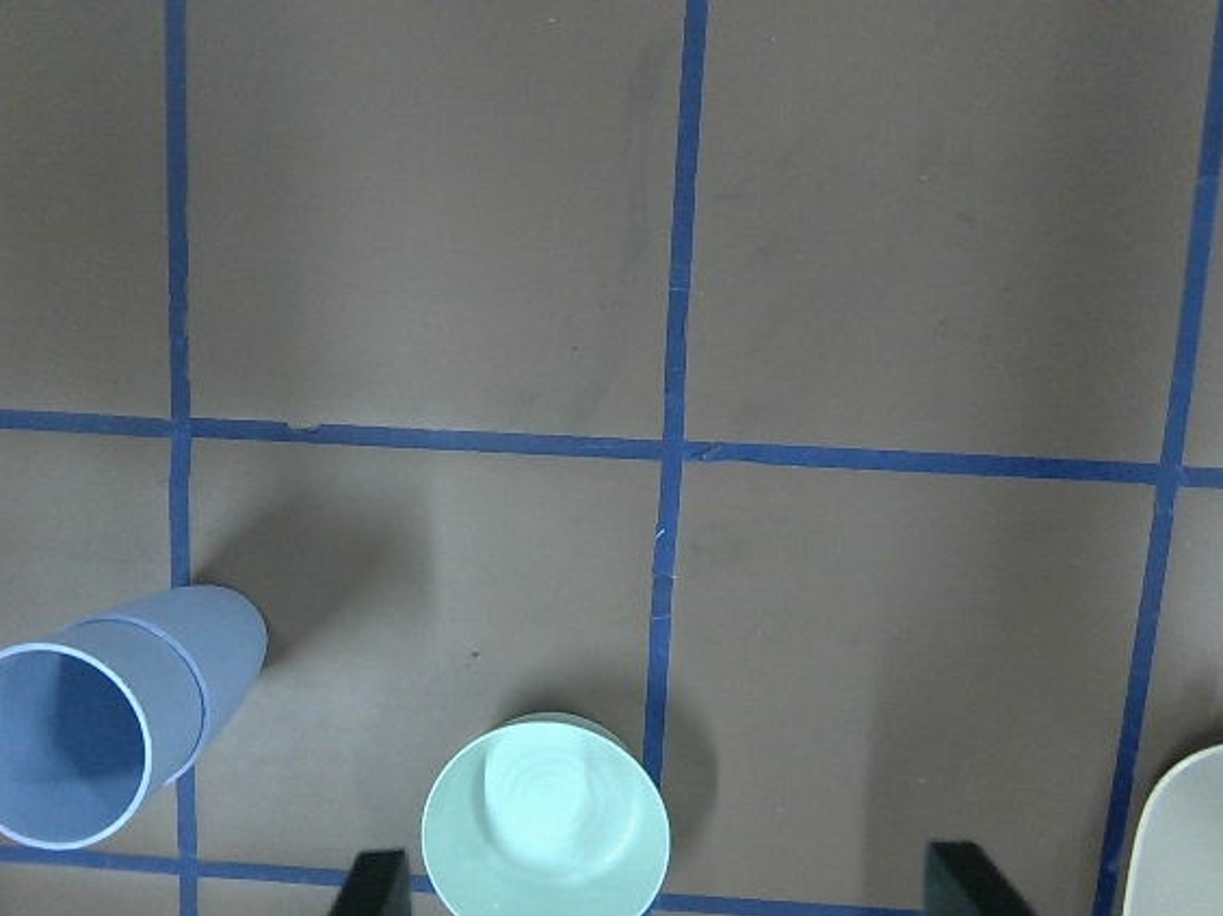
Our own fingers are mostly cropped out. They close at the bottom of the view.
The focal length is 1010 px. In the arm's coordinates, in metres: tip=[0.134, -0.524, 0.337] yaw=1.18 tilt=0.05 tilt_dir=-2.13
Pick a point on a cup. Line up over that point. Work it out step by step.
Cup: pixel (81, 720)
Going straight down, the gripper lands at: (651, 565)
Error right in the picture ≈ -0.249 m
Error up in the picture ≈ -0.053 m
Picture right, in the arm's axes = (cos(yaw), sin(yaw)) = (cos(1.18), sin(1.18)) = (0.381, 0.925)
Picture up, in the arm's axes = (-sin(yaw), cos(yaw)) = (-0.925, 0.381)
Move = error right × picture right + error up × picture up = -0.249 × (0.381, 0.925) + (-0.053) × (-0.925, 0.381) = (-0.046, -0.251) m
Goal = tip + move = (0.134, -0.524) + (-0.046, -0.251) = (0.088, -0.775) m
Length of the move = √((-0.046)² + (-0.251)²) = 0.255 m
Already lined up (within 0.02 m)? 0.255 ≥ 0.02, so no
